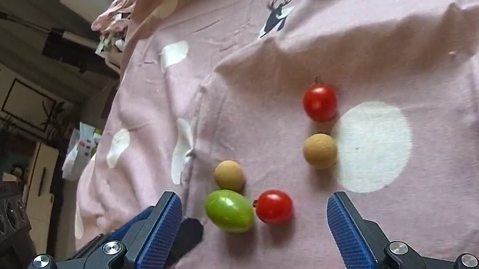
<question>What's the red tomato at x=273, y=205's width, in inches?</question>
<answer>around 1.1 in</answer>
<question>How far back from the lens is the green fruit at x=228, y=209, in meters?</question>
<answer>around 0.198 m</answer>
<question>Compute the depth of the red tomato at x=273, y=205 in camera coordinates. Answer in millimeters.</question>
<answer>around 186 mm</answer>
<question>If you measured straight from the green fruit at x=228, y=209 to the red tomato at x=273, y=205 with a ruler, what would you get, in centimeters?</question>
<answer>around 3.7 cm</answer>
